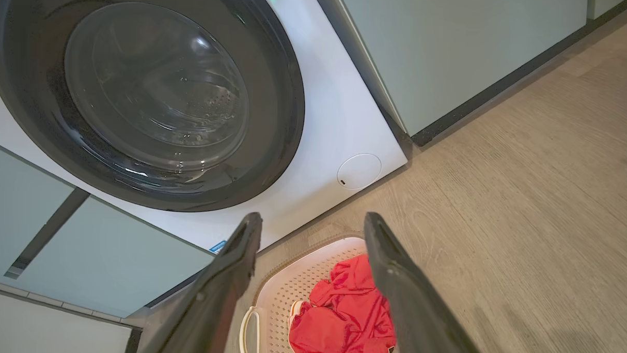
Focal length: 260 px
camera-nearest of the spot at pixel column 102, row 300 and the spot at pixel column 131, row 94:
spot at pixel column 131, row 94
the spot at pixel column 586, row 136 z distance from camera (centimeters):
46.9
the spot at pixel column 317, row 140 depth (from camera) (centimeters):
55.5
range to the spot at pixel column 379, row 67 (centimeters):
49.5
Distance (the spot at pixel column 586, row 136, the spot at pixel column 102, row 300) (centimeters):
139.5
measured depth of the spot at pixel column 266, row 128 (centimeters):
48.5
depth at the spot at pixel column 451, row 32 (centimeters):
47.8
